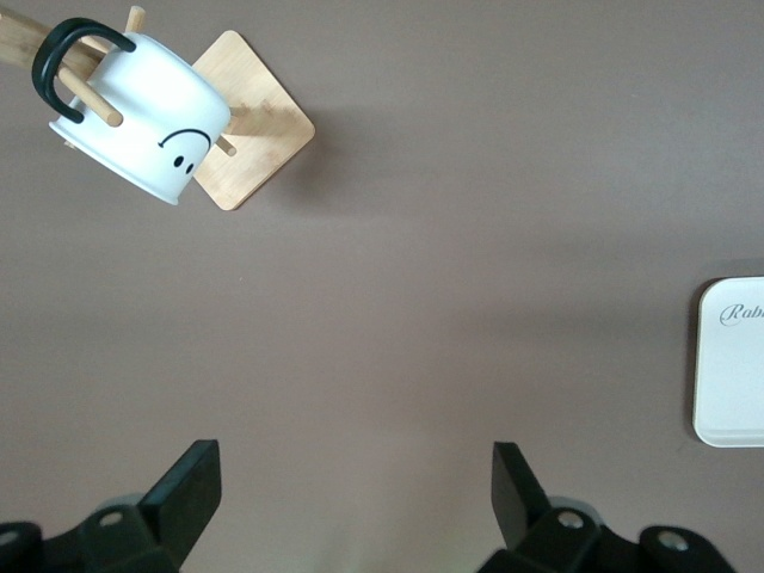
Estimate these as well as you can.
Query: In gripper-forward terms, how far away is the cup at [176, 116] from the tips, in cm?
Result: Roughly 16.4 centimeters.
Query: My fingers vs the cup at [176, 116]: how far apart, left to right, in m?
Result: Left 0.133 meters.
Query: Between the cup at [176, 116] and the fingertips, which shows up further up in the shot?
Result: The cup at [176, 116].
